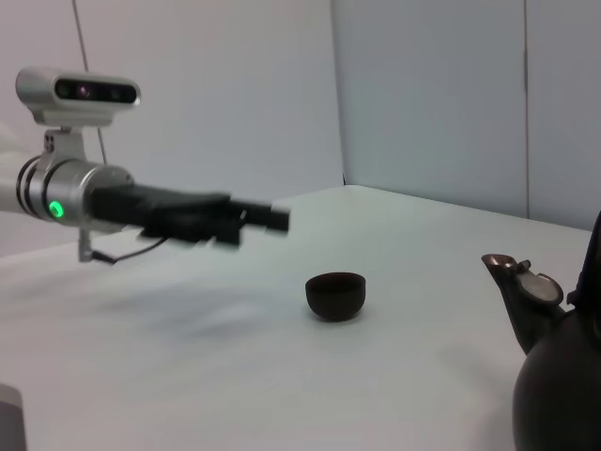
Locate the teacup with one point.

x=335, y=294

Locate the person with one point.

This image doesn't seem to have a person in it.

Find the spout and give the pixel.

x=516, y=283

